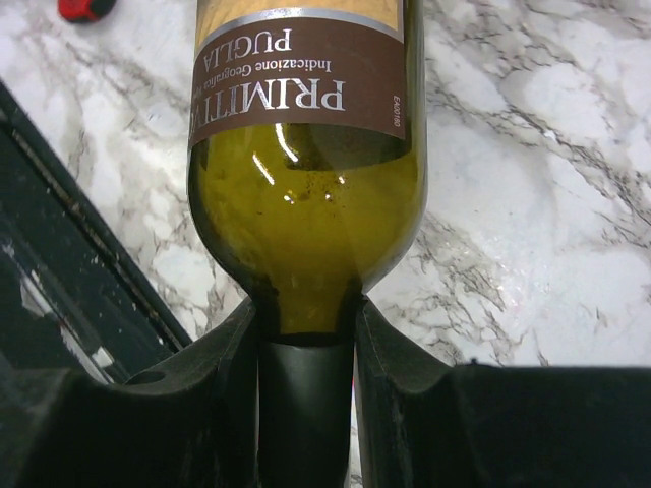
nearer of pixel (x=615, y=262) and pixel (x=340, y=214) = pixel (x=340, y=214)
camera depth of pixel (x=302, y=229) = 9.8 cm
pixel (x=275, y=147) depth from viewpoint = 9.3 cm
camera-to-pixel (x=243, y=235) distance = 10.2 cm
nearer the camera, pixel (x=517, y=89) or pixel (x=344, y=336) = pixel (x=344, y=336)
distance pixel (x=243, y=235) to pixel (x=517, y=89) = 26.6 cm
